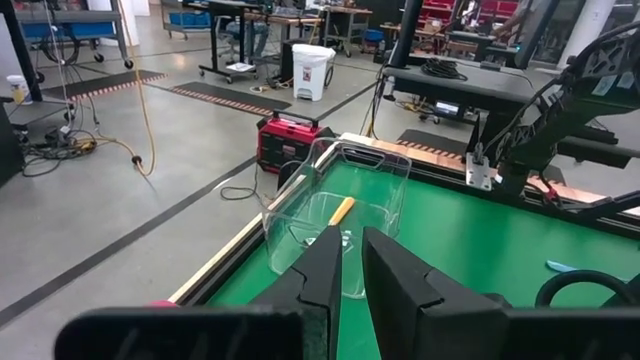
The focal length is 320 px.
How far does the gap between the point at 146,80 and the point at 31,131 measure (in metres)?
1.745

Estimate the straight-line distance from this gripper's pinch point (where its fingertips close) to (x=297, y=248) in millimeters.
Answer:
337

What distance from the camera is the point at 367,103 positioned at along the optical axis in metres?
4.042

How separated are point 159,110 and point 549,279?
337.1 centimetres

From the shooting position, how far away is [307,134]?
2062 millimetres

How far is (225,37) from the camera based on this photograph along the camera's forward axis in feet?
15.102

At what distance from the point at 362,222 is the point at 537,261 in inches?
11.01

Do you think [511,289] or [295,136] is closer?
[511,289]

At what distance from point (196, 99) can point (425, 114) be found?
103.69 inches

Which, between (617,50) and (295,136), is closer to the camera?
(617,50)

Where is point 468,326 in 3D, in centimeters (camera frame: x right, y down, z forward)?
(1.9, 1.9, 4.3)

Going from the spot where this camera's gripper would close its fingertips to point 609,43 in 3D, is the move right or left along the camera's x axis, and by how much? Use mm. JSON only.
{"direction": "right", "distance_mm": 290}

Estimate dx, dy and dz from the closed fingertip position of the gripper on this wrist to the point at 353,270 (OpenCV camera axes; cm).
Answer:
(3.2, 10.1, 33.4)

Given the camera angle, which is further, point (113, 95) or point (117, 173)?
point (113, 95)

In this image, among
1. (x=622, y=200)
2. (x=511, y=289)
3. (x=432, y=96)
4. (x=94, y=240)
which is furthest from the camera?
(x=94, y=240)

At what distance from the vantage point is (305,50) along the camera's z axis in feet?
12.260

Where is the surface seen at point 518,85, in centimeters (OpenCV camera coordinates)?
(63.1, -31.5, 103.6)

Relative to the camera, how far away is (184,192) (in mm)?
2016

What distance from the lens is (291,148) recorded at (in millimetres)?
2161

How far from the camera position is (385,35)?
19.339ft

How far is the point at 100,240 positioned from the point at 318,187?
147.8cm

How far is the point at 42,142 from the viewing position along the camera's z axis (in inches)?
90.52

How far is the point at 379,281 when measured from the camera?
8.1 cm

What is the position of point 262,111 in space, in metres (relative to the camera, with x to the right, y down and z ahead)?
(-0.637, -0.754, 3.419)

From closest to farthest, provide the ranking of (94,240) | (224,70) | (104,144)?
(94,240)
(104,144)
(224,70)

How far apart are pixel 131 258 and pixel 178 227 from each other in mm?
281

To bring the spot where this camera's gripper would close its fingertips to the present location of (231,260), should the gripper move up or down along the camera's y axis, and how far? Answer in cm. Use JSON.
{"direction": "down", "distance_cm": 8.2}
